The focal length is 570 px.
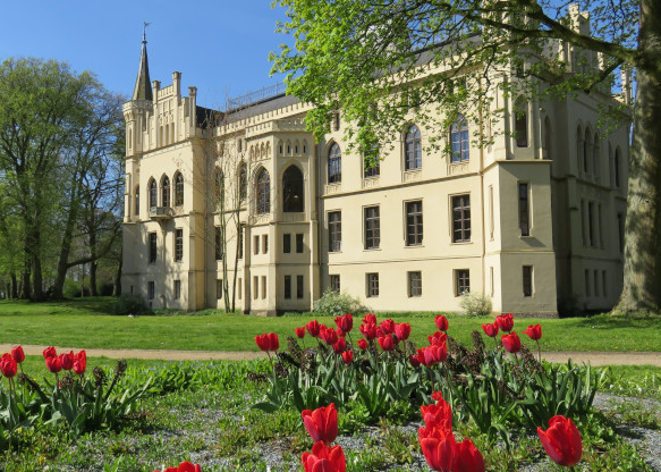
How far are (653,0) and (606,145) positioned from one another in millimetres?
15738

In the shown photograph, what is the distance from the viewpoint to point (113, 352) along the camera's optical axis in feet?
40.1

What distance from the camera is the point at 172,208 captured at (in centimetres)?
3602

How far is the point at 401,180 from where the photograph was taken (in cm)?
2833

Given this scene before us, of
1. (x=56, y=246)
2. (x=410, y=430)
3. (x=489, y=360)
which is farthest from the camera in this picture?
(x=56, y=246)

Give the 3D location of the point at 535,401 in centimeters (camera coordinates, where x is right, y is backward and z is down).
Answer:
(154, -433, 124)

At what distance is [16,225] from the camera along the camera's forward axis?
118 ft

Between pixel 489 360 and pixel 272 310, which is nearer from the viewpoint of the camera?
pixel 489 360

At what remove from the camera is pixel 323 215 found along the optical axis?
3114cm

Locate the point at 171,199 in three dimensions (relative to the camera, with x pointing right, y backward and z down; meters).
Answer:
(-10.32, -36.18, -2.39)

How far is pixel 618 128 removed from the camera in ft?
104

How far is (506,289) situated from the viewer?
23.6 meters

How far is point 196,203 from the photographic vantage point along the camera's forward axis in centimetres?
3511

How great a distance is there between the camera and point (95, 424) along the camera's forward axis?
479cm

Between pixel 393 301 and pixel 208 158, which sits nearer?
pixel 393 301

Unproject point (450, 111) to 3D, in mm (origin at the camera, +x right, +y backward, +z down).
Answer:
(3665, -17763, -3804)

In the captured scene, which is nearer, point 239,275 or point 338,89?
point 338,89

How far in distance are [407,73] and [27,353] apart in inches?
466

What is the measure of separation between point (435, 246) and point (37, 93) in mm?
29232

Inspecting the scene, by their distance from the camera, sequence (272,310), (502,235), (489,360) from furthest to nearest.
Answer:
(272,310), (502,235), (489,360)

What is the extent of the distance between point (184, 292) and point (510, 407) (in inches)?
1260

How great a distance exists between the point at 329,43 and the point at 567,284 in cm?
1759

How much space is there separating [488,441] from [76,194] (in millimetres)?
41141
